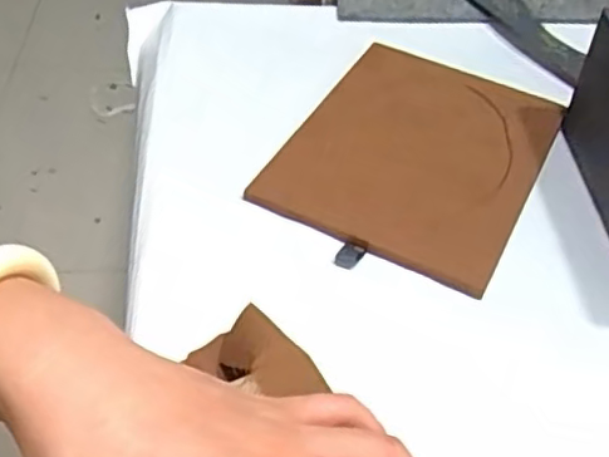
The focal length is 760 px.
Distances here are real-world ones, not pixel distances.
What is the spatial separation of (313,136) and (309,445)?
0.837 ft

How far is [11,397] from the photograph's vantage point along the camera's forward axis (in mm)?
265

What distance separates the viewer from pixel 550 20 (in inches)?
23.99

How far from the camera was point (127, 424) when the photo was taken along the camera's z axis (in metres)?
0.264

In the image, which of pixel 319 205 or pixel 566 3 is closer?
pixel 319 205

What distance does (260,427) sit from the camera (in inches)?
11.16

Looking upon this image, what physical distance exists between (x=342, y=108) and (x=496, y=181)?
0.396 ft

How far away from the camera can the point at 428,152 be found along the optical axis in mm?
489

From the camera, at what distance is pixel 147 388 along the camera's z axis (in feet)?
0.913

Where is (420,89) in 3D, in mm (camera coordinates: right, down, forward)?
(84, -100, 543)

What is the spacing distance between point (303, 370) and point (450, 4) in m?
0.383

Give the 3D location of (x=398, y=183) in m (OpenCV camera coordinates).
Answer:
(0.058, -0.028, 0.466)

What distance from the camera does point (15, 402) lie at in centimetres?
26.5

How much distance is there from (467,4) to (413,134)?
0.177 meters

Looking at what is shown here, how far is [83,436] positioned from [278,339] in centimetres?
12.4

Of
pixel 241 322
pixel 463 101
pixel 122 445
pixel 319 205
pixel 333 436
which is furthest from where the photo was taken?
pixel 463 101

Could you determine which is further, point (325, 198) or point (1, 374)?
point (325, 198)

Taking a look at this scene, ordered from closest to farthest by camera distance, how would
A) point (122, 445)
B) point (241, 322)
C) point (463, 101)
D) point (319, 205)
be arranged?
1. point (122, 445)
2. point (241, 322)
3. point (319, 205)
4. point (463, 101)

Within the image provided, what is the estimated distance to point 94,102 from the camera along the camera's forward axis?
5.885ft

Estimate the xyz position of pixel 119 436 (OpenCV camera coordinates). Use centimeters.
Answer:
(-6.3, 7.0, 26.1)

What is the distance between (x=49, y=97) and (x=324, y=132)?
4.827ft

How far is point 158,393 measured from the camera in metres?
0.278

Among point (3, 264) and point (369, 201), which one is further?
point (369, 201)
